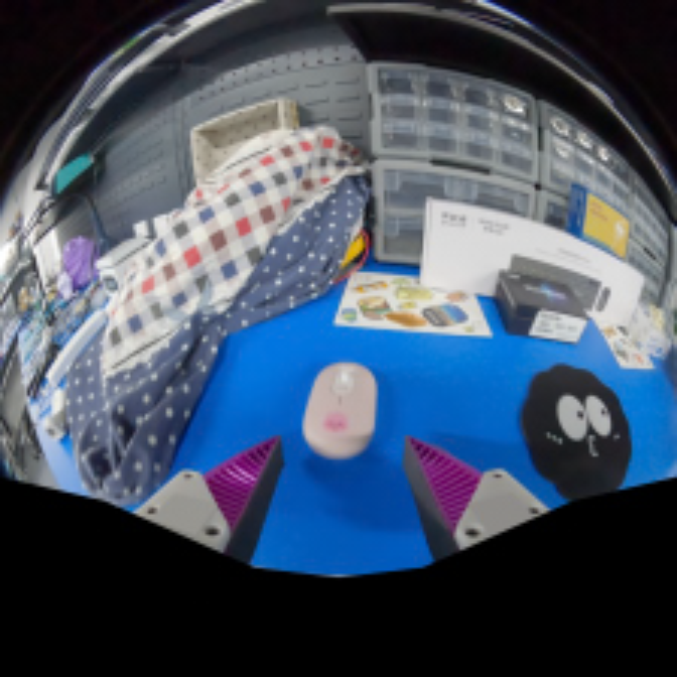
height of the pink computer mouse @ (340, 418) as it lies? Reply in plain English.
Its top is 3.0 centimetres up.
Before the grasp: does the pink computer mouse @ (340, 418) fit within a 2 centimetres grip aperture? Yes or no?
No
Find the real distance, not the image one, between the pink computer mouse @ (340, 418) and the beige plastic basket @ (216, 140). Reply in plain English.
Best guess: 70.1 centimetres.
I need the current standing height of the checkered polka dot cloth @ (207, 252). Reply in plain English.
Its top is 24.1 centimetres up.
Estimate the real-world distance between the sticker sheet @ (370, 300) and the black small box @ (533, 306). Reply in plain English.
Just about 23.7 centimetres.
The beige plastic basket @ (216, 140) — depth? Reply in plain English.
Somewhere near 47.1 centimetres.
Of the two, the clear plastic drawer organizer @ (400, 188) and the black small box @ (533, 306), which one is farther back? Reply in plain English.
Looks like the clear plastic drawer organizer.
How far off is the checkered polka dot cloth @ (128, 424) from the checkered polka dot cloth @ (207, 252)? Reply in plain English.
Straight line: 21.4 centimetres.
